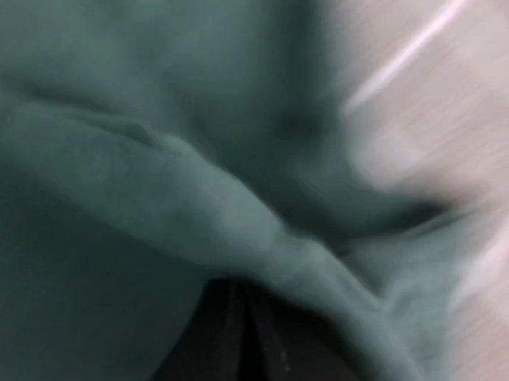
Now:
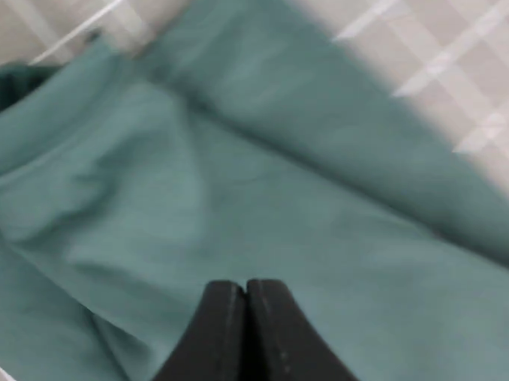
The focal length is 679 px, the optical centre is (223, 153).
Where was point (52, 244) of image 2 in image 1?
out of view
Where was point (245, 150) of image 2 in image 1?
out of view
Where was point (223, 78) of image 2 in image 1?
out of view
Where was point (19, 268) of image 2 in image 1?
out of view
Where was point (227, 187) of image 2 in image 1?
out of view
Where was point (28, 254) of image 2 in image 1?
out of view
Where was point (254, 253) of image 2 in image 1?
out of view
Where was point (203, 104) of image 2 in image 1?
out of view
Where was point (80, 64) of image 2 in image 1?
out of view
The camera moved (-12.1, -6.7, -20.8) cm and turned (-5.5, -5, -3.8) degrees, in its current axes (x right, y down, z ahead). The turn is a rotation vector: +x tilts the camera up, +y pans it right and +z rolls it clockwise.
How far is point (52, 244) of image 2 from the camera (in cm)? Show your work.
Same point in image 1: out of view, so can't triangulate
Depth by eye ≈ 29.1 cm
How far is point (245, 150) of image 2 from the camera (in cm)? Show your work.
Same point in image 1: out of view, so can't triangulate
Depth by eye ≈ 32.3 cm
